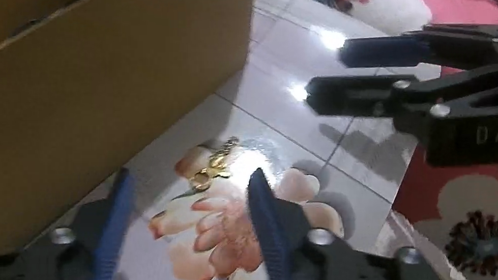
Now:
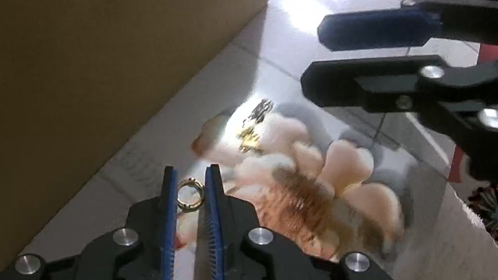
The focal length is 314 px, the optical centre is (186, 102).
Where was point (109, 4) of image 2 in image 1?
[118, 64]
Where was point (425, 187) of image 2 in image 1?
[368, 208]
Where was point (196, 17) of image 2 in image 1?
[180, 73]
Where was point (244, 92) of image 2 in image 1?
[218, 130]
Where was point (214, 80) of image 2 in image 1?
[197, 120]
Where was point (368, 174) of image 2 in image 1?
[313, 195]
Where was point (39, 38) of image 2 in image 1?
[76, 82]
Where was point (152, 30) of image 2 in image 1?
[147, 81]
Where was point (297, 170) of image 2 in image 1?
hidden
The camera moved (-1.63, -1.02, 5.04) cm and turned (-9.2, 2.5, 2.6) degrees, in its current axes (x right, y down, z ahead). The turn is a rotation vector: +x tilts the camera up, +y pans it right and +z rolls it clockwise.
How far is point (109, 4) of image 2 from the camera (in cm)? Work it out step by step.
In image 1: (118, 64)
Lens distortion: too large to triangulate
Estimated depth: about 7.9 cm
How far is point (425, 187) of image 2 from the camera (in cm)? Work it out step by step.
In image 1: (368, 208)
Lens distortion: too large to triangulate
Estimated depth: about 12.0 cm
